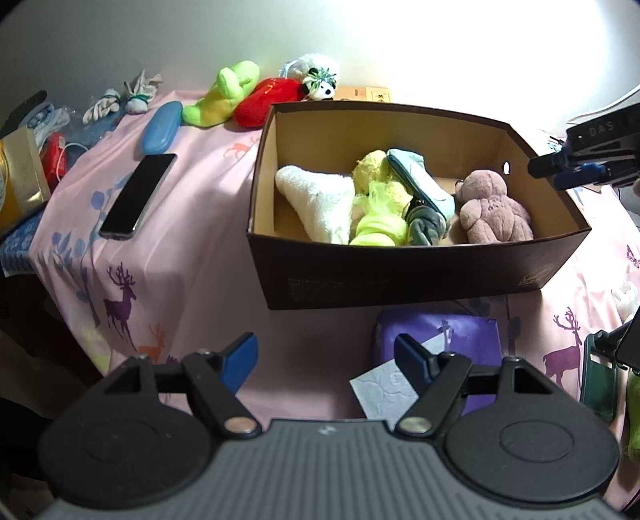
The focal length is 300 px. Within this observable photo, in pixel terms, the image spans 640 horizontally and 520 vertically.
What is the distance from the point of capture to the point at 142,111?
53.8cm

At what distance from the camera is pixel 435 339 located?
191mm

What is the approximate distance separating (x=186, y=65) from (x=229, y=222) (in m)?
0.507

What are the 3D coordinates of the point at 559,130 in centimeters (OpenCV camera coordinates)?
(59.7, -35.1, 54.1)

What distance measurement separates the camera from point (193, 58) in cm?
51.6

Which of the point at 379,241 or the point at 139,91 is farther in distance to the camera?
the point at 139,91

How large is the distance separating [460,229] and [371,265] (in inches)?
7.75

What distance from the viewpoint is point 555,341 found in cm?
25.8

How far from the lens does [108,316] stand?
343mm

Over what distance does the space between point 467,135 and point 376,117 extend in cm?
13.1

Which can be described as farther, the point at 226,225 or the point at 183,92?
the point at 183,92

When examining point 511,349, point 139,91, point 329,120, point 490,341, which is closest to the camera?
point 490,341

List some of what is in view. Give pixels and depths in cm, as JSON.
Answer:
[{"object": "purple tissue pack", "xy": [436, 332], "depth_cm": 19.6}, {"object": "pink deer-print cloth", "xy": [192, 224], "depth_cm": 35.7}]

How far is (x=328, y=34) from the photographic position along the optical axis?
1.565 feet

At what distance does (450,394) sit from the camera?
71mm

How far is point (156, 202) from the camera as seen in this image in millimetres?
374

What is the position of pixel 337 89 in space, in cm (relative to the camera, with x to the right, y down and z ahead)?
(1.7, -37.2, 55.4)

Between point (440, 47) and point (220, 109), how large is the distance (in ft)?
1.515
